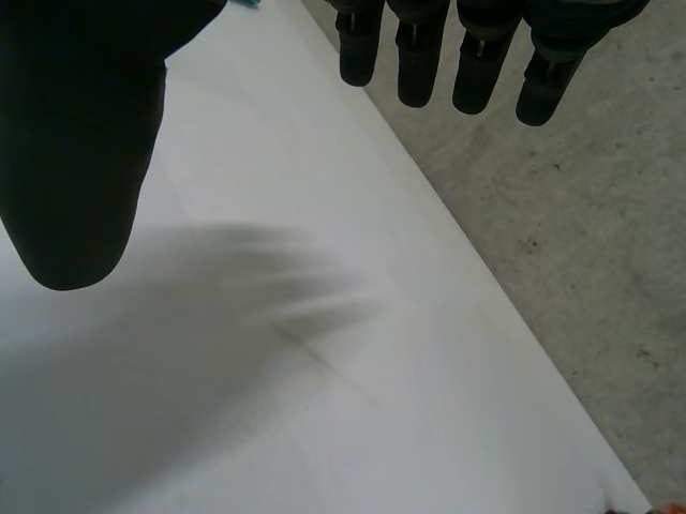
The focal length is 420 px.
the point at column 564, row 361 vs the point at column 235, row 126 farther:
The point at column 564, row 361.
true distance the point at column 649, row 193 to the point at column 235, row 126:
55 centimeters.
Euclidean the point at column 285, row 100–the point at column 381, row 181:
15 centimeters.
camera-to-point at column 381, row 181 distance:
50 centimeters.
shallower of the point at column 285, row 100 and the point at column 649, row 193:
The point at column 285, row 100.
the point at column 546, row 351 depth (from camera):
63 centimeters.
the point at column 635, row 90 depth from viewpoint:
56 centimeters.
